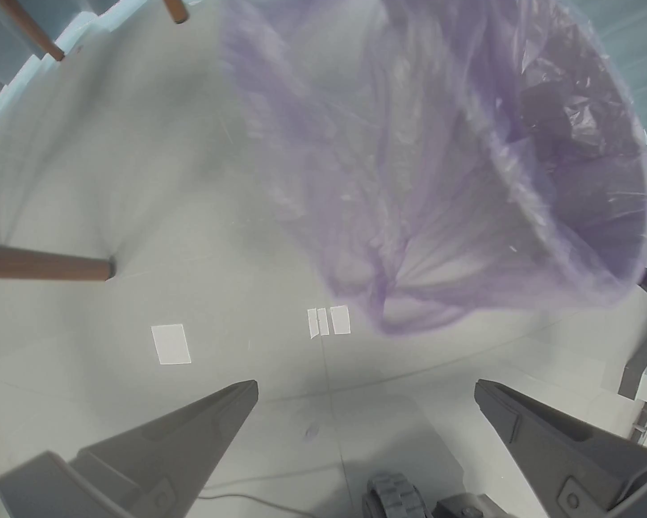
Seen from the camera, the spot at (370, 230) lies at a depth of twenty-eight centimetres.
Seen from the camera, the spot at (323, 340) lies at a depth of twenty-eight centimetres.
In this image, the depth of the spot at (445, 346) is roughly thirty centimetres.
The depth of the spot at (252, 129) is twenty-seven centimetres.
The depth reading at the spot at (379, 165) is twenty-seven centimetres.
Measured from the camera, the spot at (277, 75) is twenty-eight centimetres away.
